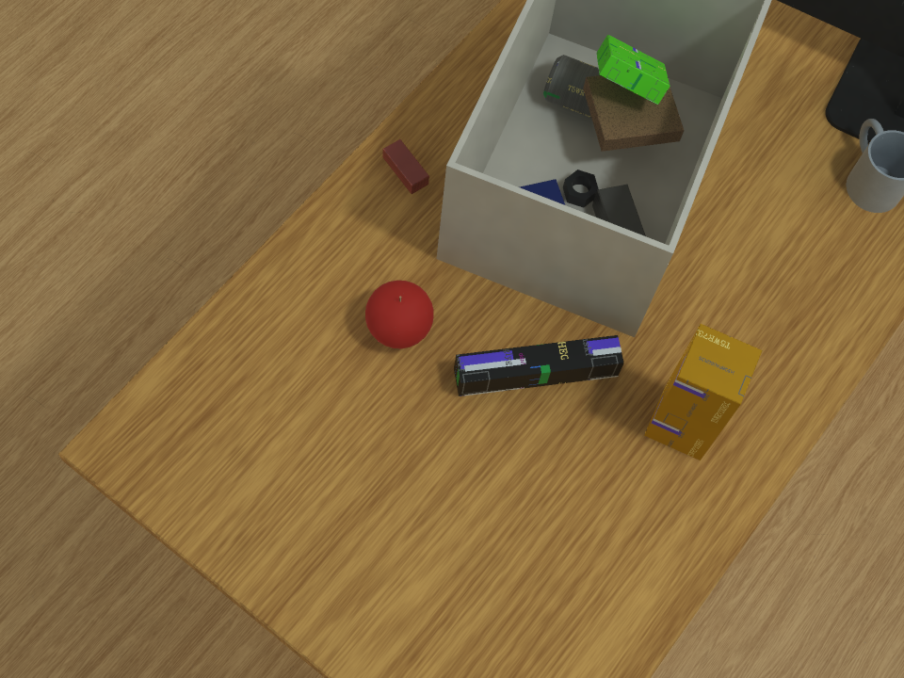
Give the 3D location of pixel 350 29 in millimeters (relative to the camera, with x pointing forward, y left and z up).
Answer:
(2739, 209, 639)

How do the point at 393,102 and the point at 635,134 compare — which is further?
the point at 393,102

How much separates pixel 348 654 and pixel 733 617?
105.8cm

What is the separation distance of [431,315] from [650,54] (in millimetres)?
482

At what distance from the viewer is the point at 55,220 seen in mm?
2521

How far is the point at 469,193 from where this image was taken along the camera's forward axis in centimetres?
146.0

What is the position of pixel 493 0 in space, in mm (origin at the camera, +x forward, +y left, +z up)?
(2791, -88, 713)

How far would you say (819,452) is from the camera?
2424mm

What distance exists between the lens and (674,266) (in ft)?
5.395

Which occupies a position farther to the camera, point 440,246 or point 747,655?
point 747,655

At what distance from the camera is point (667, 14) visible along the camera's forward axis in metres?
1.649

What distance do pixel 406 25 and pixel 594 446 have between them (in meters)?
1.460

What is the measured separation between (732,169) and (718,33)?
17.6cm

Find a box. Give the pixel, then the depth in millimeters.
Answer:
(632, 70), 1566 millimeters

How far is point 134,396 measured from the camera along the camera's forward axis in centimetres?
153.3

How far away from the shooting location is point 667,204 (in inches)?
65.99

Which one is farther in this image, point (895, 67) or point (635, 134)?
point (895, 67)

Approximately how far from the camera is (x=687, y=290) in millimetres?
1632
